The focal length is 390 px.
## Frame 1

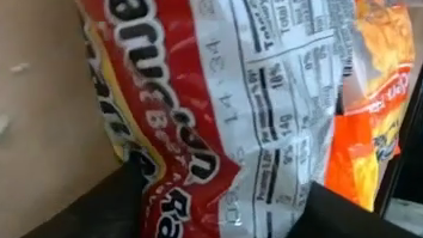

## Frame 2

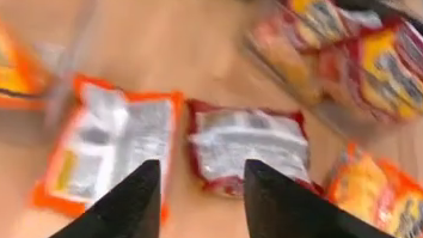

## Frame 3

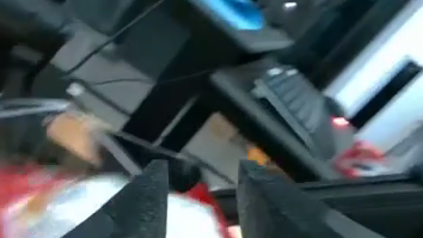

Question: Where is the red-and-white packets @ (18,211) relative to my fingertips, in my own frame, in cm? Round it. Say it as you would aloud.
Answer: Seven centimetres to the left, five centimetres down and five centimetres forward.

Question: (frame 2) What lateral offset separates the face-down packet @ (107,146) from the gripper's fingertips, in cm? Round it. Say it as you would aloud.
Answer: Six centimetres to the left.

